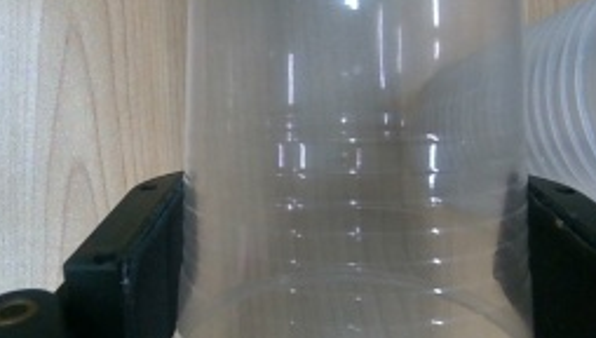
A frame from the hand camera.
Point (132, 329) sits 0.070 m from the camera.
From where the picture was taken, point (156, 306) is about 0.078 m away.
Ranking point (543, 292) and point (71, 195) by depth, the farther comes out as point (71, 195).
Point (571, 57) lies at roughly 0.140 m from the camera.
